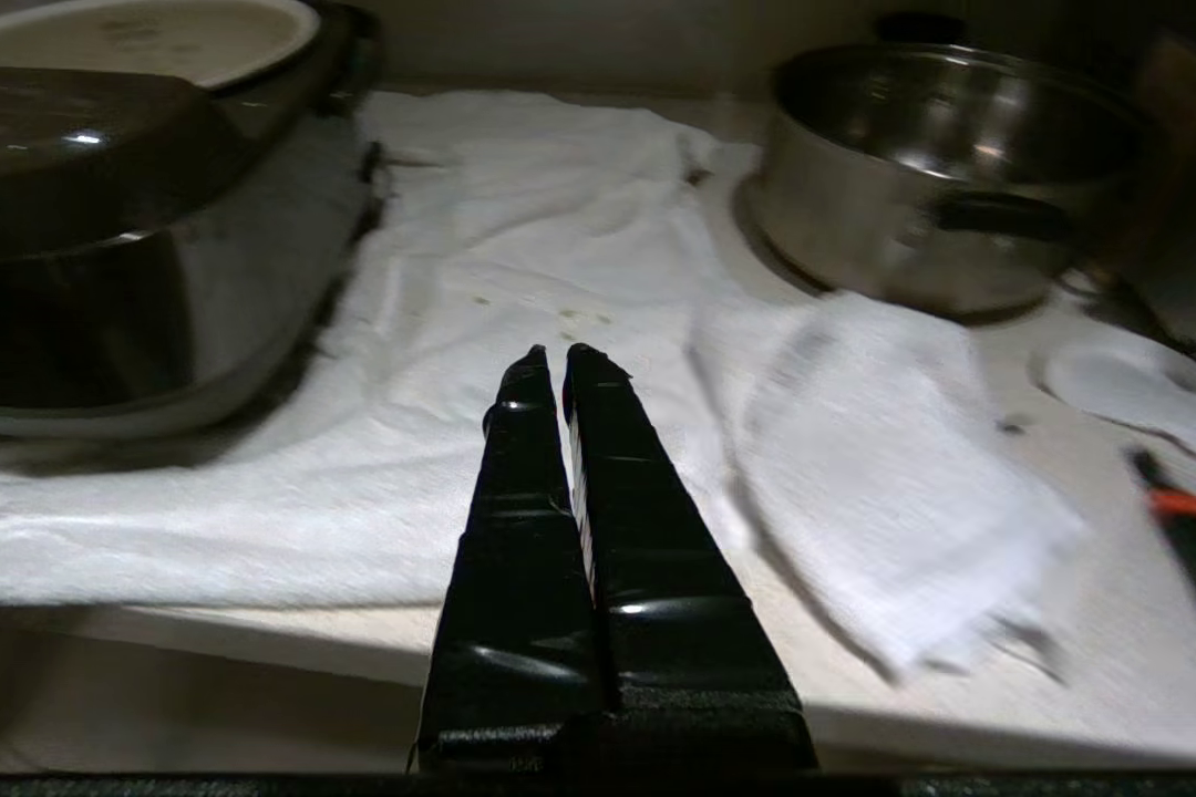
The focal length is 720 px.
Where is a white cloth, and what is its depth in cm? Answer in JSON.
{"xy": [925, 535], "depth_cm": 33.5}
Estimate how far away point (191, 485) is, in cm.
39.2
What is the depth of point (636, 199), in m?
0.605
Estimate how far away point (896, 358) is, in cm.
37.0
